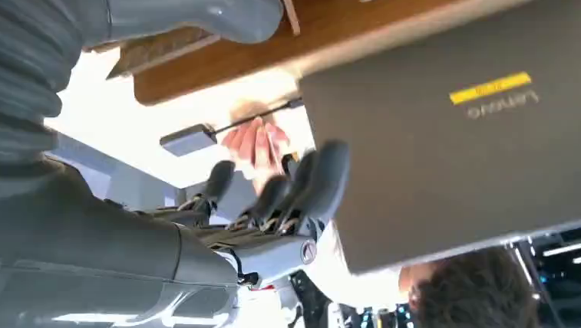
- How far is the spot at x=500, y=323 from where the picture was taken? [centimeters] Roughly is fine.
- 53 centimeters.
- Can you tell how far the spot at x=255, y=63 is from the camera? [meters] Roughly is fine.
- 0.17 meters.
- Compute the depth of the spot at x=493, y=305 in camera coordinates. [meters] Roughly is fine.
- 0.54 meters.
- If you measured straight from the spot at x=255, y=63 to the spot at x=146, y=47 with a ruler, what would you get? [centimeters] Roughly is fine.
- 5 centimeters.
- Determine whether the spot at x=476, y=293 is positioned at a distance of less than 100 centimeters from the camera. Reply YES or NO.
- YES.
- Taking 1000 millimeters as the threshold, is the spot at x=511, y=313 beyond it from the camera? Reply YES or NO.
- NO.
